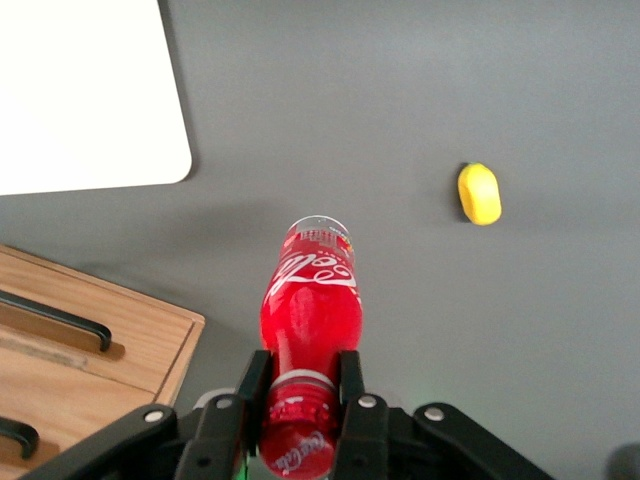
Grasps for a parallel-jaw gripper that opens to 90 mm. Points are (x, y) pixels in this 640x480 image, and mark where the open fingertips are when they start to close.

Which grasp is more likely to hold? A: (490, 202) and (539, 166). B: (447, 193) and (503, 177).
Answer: B

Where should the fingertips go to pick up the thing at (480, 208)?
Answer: [[450, 190], [501, 195]]

